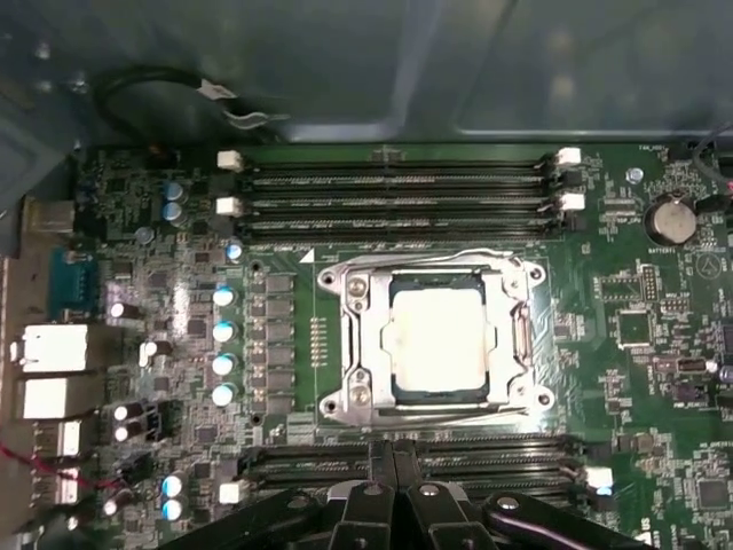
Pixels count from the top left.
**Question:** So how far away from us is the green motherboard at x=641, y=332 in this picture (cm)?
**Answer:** 20.9 cm

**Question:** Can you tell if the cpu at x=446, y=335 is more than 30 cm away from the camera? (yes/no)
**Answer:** No

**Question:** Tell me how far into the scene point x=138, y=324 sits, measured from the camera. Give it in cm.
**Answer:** 20.0 cm

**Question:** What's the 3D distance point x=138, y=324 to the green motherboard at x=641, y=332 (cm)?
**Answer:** 22.9 cm

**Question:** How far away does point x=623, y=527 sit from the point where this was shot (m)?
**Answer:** 0.199 m

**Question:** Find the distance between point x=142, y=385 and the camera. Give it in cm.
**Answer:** 19.7 cm

